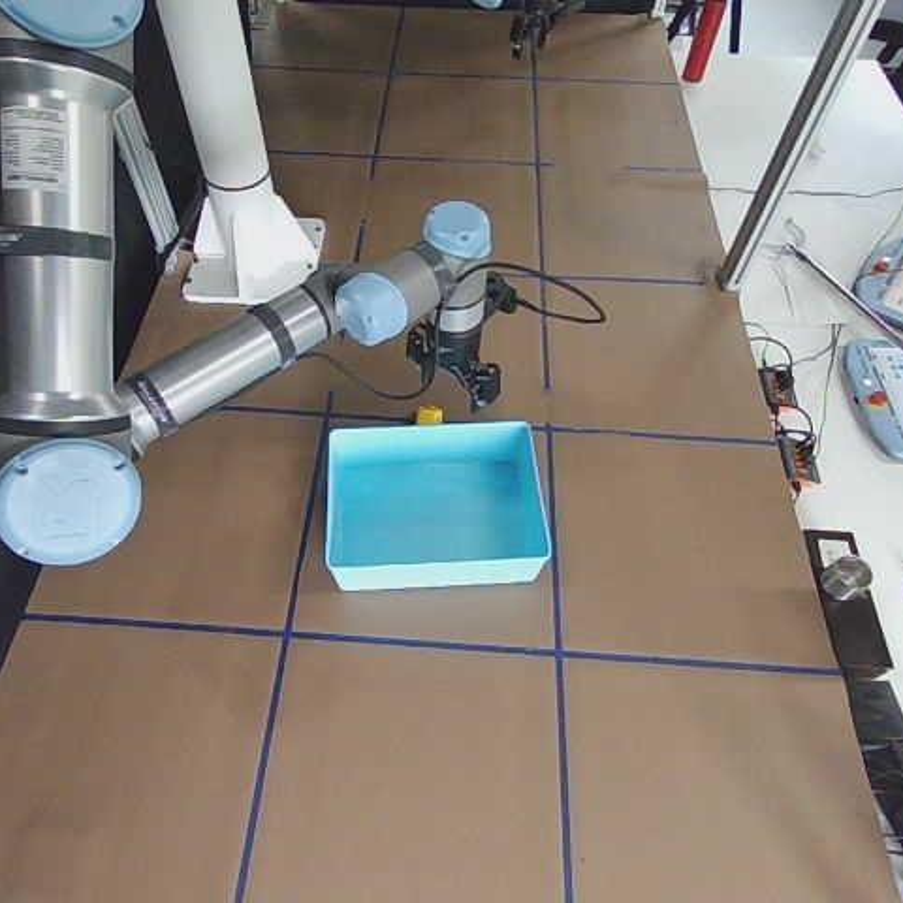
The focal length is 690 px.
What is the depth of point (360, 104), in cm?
185.5
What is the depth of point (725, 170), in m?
1.856
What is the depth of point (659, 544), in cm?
111.1
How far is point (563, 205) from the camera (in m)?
1.613
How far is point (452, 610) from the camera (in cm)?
104.3
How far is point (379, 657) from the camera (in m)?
1.004
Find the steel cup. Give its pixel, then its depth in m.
(845, 578), 1.083 m
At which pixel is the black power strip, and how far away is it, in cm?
(796, 450), 128.8 cm
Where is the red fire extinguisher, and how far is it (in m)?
(695, 66), 2.091 m
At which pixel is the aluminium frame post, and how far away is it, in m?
(851, 29), 1.018 m
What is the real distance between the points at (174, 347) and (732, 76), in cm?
191.1
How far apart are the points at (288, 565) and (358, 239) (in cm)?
77.9
